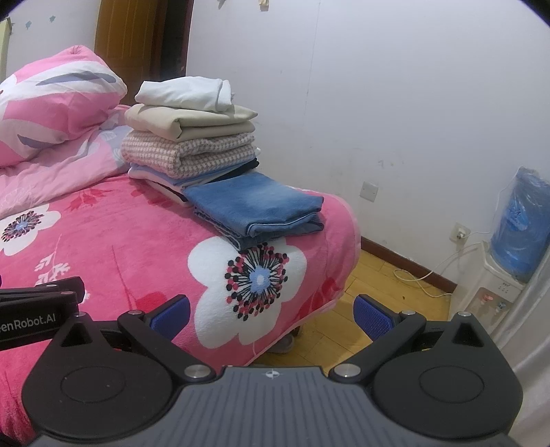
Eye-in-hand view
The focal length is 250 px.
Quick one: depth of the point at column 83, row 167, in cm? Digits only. 57.5
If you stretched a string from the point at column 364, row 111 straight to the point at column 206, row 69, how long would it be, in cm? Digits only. 128.3
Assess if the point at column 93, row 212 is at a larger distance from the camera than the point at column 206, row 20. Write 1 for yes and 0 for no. 0
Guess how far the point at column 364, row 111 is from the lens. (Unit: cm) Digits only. 109.5
